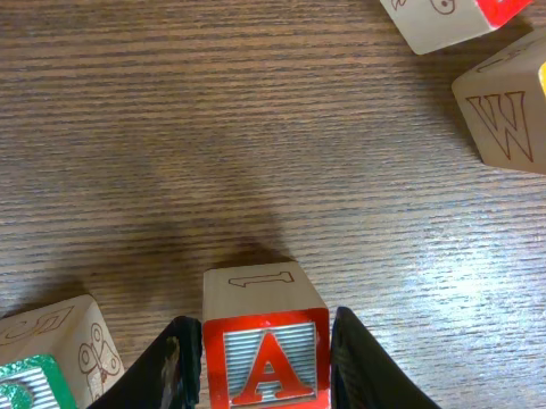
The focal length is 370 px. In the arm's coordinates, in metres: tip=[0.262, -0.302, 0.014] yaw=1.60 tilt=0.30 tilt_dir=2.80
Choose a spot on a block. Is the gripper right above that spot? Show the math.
Block: at (537, 96)
Where the gripper would land: (249, 335)
Offset right in the picture ≈ 0.066 m
Offset up in the picture ≈ 0.060 m
Picture right, in the arm's axes = (cos(yaw), sin(yaw)) = (cos(1.60), sin(1.60)) = (-0.029, 1.000)
Picture up, in the arm's axes = (-sin(yaw), cos(yaw)) = (-1.000, -0.029)
Move = offset right × picture right + offset up × picture up = 0.066 × (-0.029, 1.000) + 0.060 × (-1.000, -0.029) = (-0.062, 0.064) m
Target = tip + move = (0.262, -0.302) + (-0.062, 0.064) = (0.200, -0.238) m
Distance to move = √((-0.062)² + 0.064²) = 0.089 m
Lined up (within 0.02 m)? 0.089 ≥ 0.02, so no
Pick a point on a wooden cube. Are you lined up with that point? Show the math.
Wooden cube: at (438, 23)
Where the gripper would land: (249, 335)
Offset right in the picture ≈ 0.048 m
Offset up in the picture ≈ 0.080 m
Picture right, in the arm's axes = (cos(yaw), sin(yaw)) = (cos(1.60), sin(1.60)) = (-0.029, 1.000)
Picture up, in the arm's axes = (-sin(yaw), cos(yaw)) = (-1.000, -0.029)
Move = offset right × picture right + offset up × picture up = 0.048 × (-0.029, 1.000) + 0.080 × (-1.000, -0.029) = (-0.081, 0.046) m
Target = tip + move = (0.262, -0.302) + (-0.081, 0.046) = (0.181, -0.256) m
Distance to move = √((-0.081)² + 0.046²) = 0.093 m
Lined up (within 0.02 m)? 0.093 ≥ 0.02, so no
